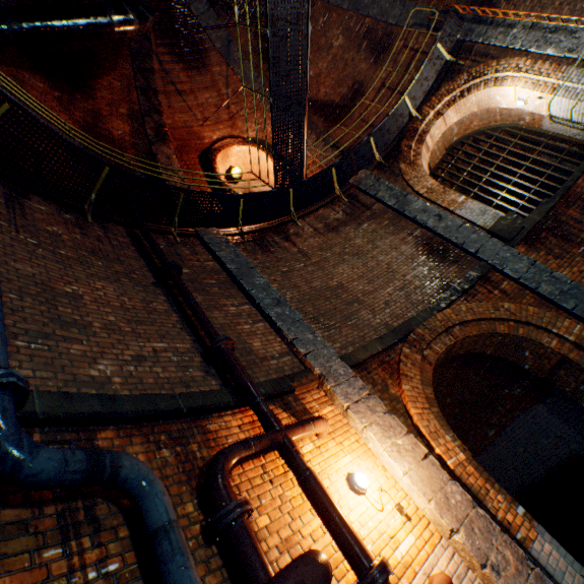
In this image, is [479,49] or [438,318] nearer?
[438,318]

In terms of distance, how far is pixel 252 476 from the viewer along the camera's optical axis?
3.59 metres

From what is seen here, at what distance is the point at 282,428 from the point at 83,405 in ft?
6.61

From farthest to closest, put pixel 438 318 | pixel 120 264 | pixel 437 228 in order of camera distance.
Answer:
pixel 437 228 > pixel 438 318 > pixel 120 264

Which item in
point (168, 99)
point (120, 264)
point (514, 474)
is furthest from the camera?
point (168, 99)

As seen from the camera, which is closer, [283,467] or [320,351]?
[283,467]

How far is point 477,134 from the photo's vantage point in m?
11.9

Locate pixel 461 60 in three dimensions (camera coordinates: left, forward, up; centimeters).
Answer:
(-528, 968, 721)

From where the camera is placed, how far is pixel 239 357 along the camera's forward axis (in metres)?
5.27

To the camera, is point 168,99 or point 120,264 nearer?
point 120,264

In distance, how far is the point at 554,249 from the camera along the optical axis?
295 inches

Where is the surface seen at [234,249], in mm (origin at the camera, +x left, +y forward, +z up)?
(1416, 8037, 1065)

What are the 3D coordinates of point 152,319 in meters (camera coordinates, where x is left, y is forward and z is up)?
(2.06, 4.93, -0.40)

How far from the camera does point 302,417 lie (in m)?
4.75

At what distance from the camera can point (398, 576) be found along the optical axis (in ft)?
11.4

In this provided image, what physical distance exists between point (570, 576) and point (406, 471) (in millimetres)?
2160

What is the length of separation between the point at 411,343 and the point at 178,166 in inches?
336

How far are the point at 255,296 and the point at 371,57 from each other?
10.4m

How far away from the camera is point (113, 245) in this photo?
6153mm

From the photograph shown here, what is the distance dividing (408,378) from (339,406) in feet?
5.35

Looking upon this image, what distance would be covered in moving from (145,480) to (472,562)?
3.85 meters

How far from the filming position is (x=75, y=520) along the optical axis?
2274 mm

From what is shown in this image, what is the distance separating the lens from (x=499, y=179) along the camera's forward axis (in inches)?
657
